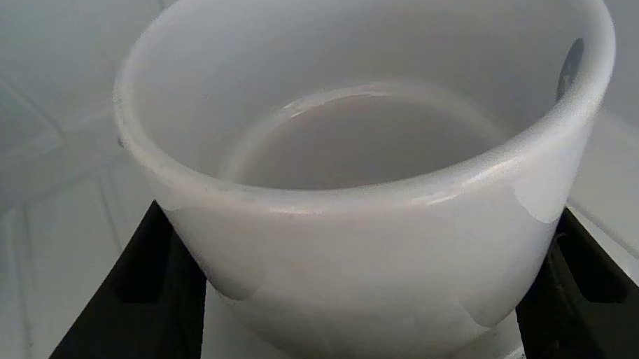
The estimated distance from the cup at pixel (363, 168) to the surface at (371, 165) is 0.2 cm.
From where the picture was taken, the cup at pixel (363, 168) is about 12.5 cm away.
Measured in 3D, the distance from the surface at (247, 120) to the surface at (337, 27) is 3.3 cm.
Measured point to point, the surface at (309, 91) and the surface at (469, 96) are 4.2 cm apart.
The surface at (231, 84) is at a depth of 11.2 cm.
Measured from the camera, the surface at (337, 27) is 11.3 cm away.
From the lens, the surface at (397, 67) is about 11.8 cm away.
